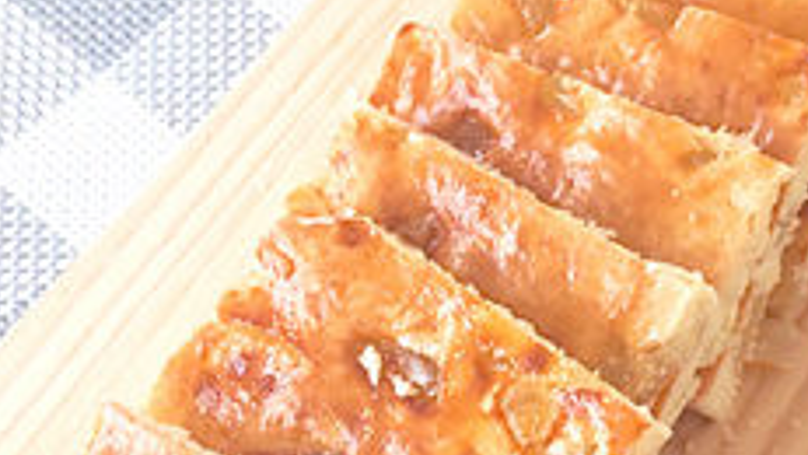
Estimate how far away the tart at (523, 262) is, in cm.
24.1
